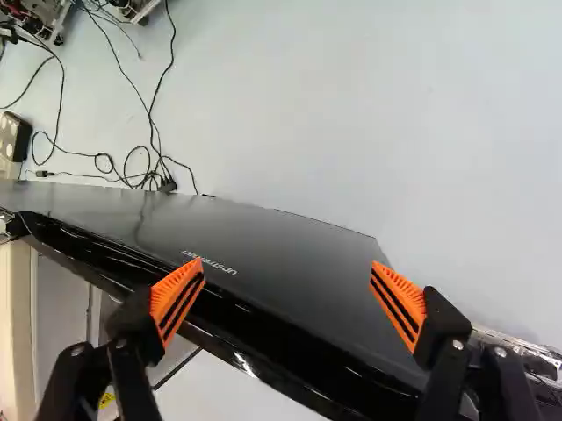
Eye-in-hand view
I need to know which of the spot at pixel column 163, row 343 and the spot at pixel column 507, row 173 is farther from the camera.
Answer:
spot at pixel column 507, row 173
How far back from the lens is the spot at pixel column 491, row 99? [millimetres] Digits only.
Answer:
718
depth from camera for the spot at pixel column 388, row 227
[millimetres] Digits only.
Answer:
840
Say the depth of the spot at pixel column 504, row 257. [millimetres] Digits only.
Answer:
722
